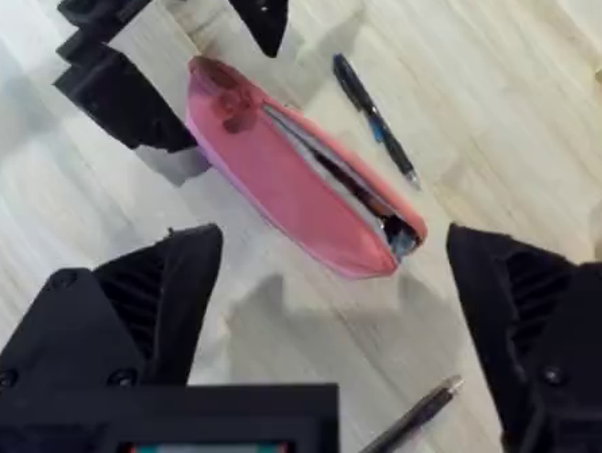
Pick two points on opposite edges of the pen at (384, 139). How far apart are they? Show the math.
Physical size: about 14.0 cm
Edge pixels: (334, 57), (414, 186)
Size in pixels = sqrt((414 - 334)^2 + (186 - 57)^2) = 152 px
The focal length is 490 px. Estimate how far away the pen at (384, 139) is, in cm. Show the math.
Distance = focal length * physical size / size in pixels = 490 * 14.0 / 152 = 45.1 cm
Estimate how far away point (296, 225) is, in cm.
39.6
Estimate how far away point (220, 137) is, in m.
0.39
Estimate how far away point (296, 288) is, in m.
0.43
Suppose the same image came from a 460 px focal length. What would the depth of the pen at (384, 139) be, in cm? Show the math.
Distance = focal length * physical size / size in pixels = 460 * 14.0 / 152 = 42.4 cm
